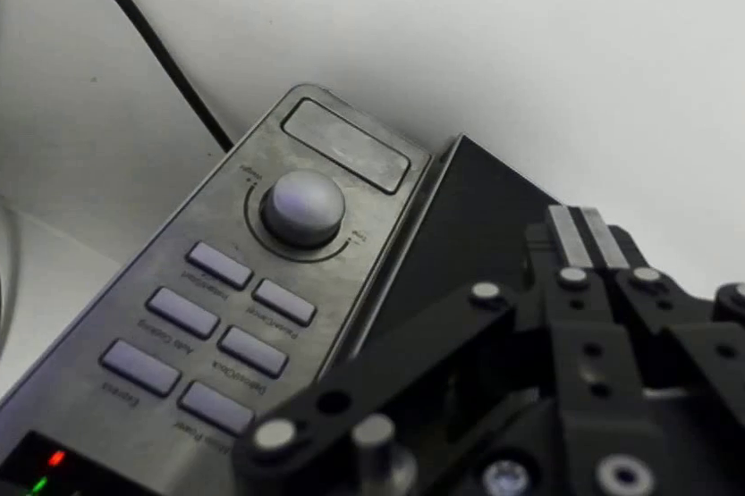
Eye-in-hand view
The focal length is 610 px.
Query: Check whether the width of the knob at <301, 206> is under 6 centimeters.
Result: Yes.
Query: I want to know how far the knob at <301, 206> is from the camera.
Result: 244 millimeters.
